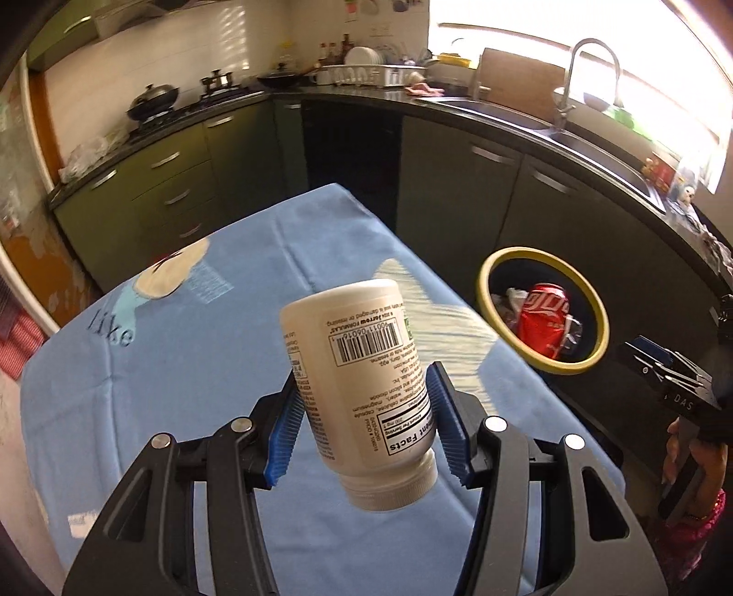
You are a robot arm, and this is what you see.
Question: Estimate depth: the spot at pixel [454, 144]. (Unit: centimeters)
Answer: 67.4 centimeters

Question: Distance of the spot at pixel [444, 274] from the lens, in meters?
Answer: 1.020 meters

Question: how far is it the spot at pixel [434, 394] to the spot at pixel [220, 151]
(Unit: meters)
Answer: 1.521 meters

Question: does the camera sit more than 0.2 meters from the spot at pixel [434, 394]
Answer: Nope

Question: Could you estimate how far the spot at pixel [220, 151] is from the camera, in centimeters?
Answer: 115.2 centimeters

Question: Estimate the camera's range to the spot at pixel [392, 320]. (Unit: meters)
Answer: 0.088 meters

